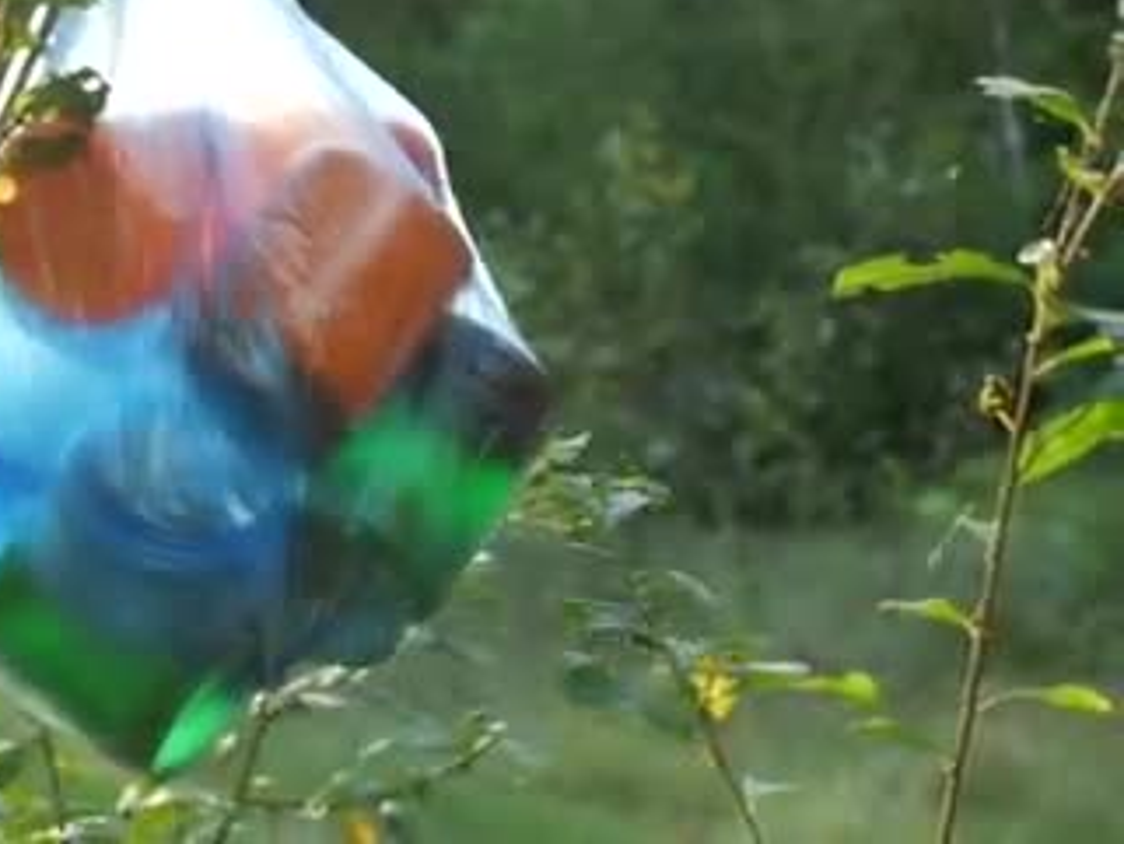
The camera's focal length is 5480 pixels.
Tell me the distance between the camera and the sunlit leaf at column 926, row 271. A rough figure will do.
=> 2.3 m.
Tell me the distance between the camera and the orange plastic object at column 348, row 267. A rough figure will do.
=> 2.3 m.
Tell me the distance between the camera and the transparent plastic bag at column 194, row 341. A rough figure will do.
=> 2.3 m.
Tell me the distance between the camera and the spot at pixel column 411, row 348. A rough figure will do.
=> 2.3 m.
